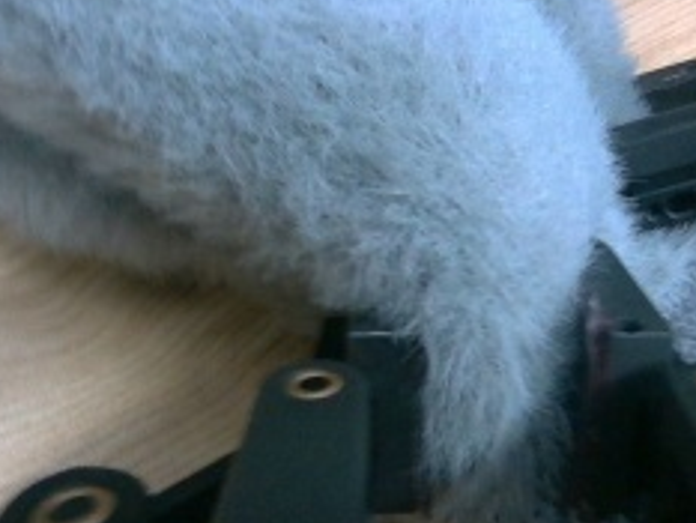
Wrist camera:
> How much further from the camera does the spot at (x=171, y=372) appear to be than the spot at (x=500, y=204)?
about 34 mm
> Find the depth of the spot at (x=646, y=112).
about 113 mm
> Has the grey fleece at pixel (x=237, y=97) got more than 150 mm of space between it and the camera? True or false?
false
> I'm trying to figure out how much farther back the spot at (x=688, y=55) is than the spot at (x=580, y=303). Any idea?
about 143 mm
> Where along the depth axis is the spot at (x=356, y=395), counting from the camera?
about 69 mm
